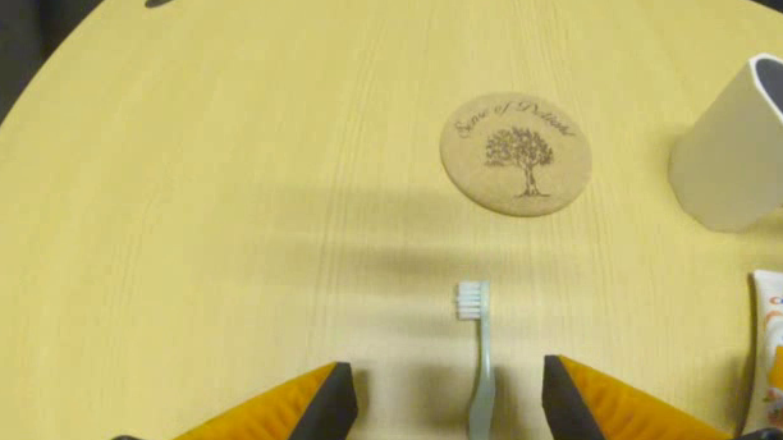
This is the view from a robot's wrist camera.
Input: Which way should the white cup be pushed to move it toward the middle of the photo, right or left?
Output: left
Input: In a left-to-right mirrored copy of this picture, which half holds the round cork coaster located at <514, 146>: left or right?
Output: left
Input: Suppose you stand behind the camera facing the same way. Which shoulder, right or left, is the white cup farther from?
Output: left
